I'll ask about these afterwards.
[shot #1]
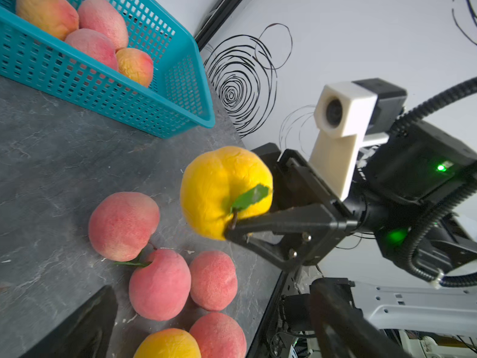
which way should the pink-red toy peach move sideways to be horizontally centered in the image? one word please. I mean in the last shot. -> right
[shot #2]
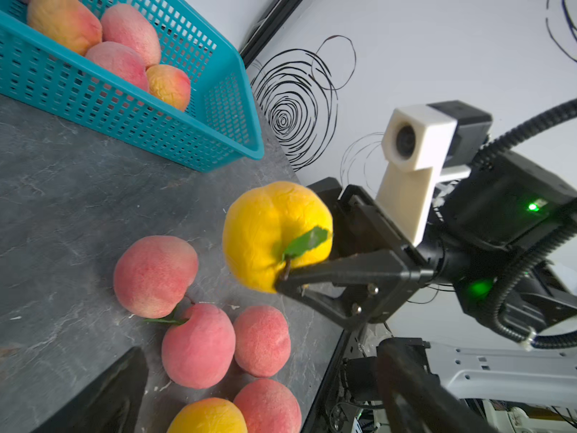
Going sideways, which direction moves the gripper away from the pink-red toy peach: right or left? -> right
